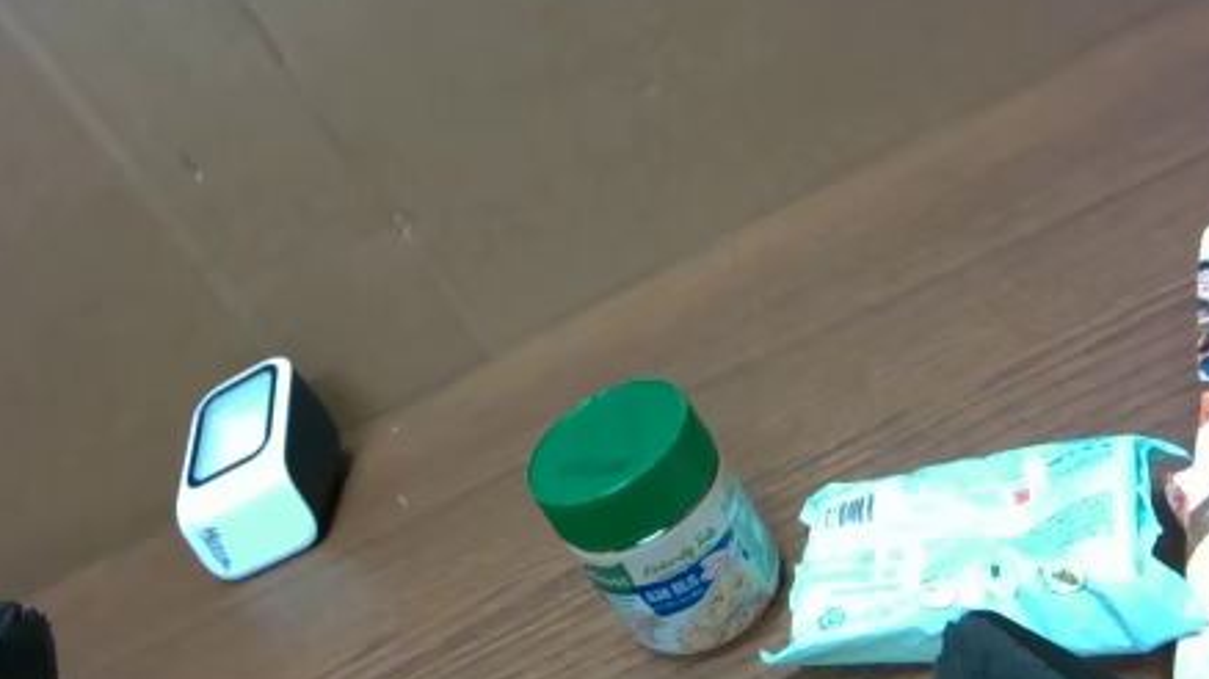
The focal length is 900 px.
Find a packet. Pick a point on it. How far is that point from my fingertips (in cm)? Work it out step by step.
Where the fingertips would meet: at (511, 653), depth ≈ 9.5 cm
Packet: at (1014, 534), depth ≈ 26.9 cm
Ahead = object depth − fingertip depth = 26.9 − 9.5 = 17.4 cm
Right of the fingertips ≈ 15.2 cm
Down from the fingertips ≈ 2.9 cm
Distance = √(ahead² + right² + down²) = √(17.4² + 15.2² + 2.9²) = 23.3 cm
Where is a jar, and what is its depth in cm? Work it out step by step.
Pixel: (647, 506)
Edge pixels: (580, 404), (735, 636)
Size in the image = √((735 − 580)² + (636 − 404)²) = 279 px
True size ≈ 10.1 cm
Depth = focal length × true size ÷ size in the image = 900 × 10.1 ÷ 279 = 32.6 cm
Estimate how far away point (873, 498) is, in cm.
31.4
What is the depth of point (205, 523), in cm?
57.3
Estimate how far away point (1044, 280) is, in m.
0.395
